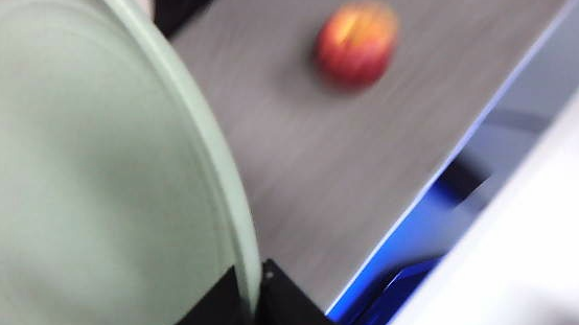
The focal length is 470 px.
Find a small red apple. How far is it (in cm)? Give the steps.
Position in the image: (356, 39)
Edge pixels: (318, 38), (393, 49)
Span in pixels = √((393 − 318)² + (49 − 38)²) = 76 px
True span ≈ 7.1 cm
Depth = focal length × true span ÷ span in pixels = 470 × 7.1 ÷ 76 = 43.9 cm
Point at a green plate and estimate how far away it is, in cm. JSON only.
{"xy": [80, 203], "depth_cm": 16.9}
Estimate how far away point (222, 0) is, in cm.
54.5
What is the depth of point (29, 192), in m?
0.177
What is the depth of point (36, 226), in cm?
18.1
